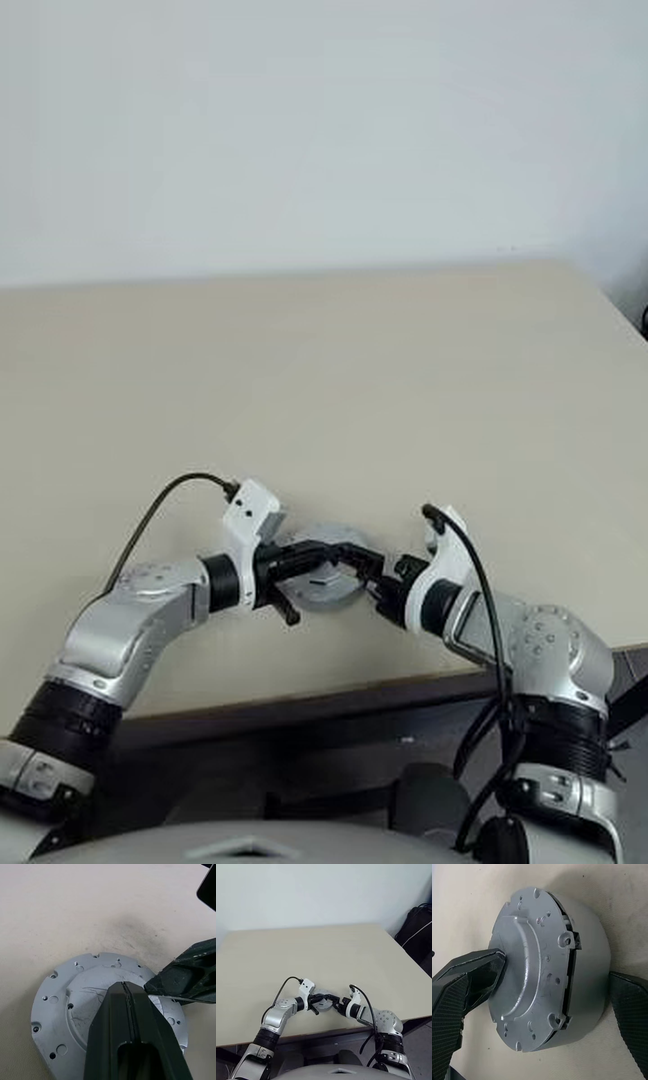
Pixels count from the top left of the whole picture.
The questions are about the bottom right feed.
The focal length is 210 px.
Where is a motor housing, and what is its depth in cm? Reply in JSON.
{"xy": [585, 961], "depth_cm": 8.3}
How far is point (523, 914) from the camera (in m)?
0.114
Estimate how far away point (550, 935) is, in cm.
8.8
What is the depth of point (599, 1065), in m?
0.100
